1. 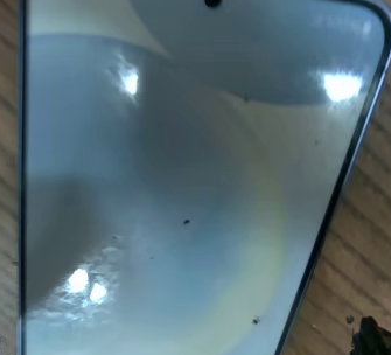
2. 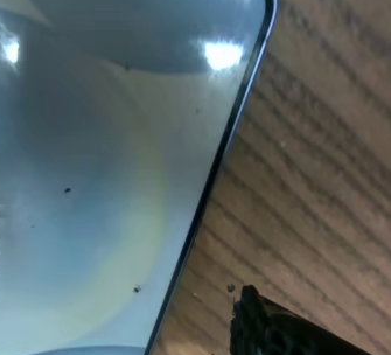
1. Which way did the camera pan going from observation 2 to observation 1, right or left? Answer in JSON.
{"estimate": "left"}
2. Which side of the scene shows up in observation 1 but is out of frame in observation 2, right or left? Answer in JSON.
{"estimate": "left"}
